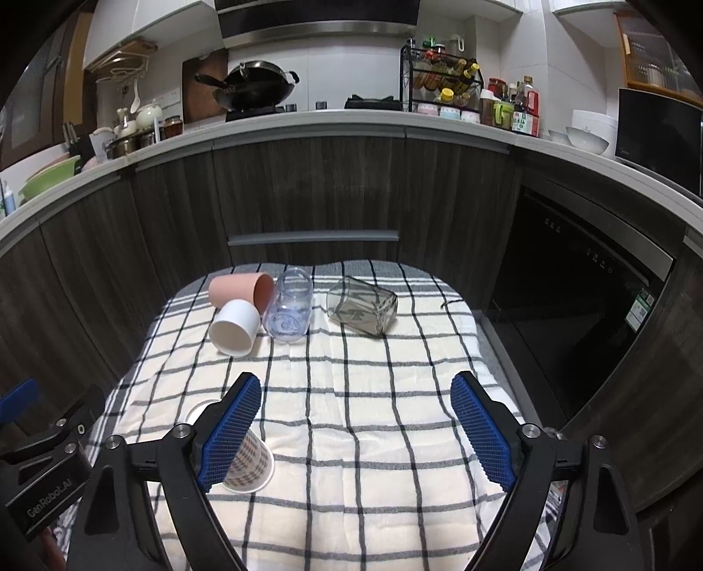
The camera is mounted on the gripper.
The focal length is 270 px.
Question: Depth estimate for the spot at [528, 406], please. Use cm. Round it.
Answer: approx. 73 centimetres

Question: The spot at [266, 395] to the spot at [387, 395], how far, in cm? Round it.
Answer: approx. 16 centimetres

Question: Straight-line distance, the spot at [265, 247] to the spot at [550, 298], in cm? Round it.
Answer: approx. 94 centimetres

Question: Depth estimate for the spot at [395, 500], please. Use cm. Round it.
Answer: approx. 22 centimetres

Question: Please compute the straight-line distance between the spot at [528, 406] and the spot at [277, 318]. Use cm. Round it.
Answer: approx. 84 centimetres

